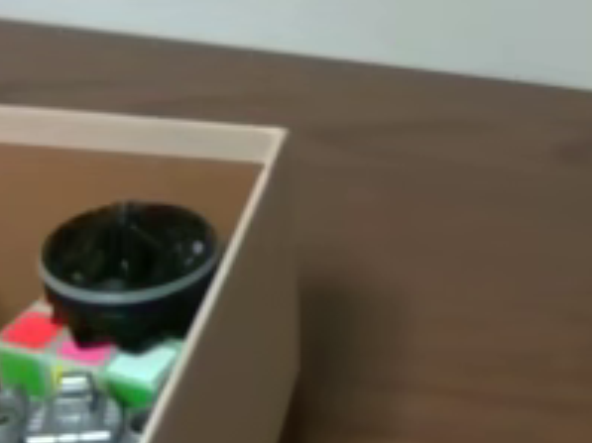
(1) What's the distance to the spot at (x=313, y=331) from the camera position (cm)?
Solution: Approx. 39.5 centimetres
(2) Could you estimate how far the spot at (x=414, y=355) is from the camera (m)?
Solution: Approx. 0.378 metres
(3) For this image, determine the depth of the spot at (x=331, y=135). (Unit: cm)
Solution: Approx. 53.9 centimetres
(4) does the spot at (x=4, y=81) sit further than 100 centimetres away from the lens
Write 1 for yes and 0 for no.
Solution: 0
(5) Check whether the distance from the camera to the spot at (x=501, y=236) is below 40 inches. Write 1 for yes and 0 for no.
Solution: 1
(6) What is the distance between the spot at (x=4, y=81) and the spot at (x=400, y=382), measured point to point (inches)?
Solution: Approx. 13.4 inches
